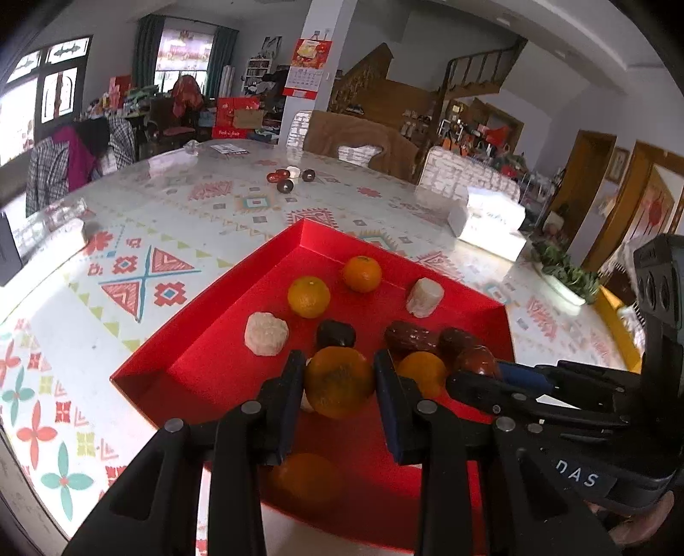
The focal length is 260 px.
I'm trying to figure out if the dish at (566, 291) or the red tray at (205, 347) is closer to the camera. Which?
The red tray.
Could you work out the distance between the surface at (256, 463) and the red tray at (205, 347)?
Approx. 0.124m.
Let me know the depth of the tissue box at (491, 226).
Approx. 0.396m.
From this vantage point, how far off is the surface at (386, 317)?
Approx. 0.229m.
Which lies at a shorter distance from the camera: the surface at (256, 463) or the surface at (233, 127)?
The surface at (256, 463).
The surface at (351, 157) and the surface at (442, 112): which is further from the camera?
The surface at (442, 112).
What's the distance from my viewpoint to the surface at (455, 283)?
Approx. 0.241m.
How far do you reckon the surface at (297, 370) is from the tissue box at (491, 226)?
Approx. 0.430m.
